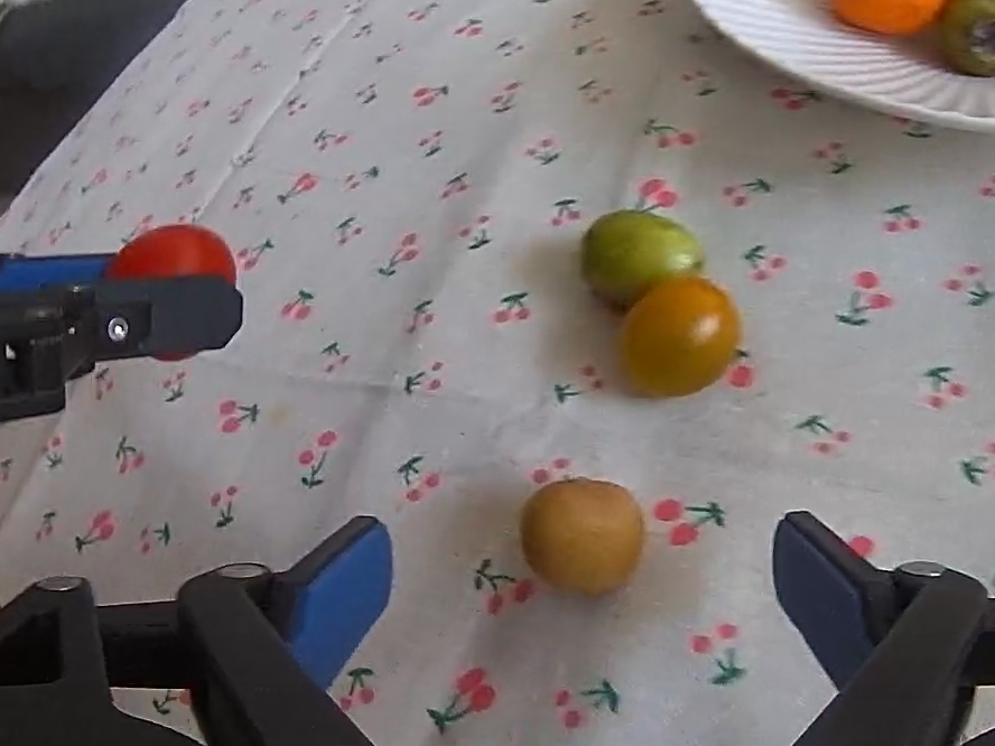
[request] dist the tan fruit at column 580, row 527 to the green fruit at column 630, row 249? Answer in cm. A rough figure will do.
[reply] 8
[request] Ignore everything else; how wide is the tan fruit at column 580, row 527? Answer in cm. A rough figure will do.
[reply] 3
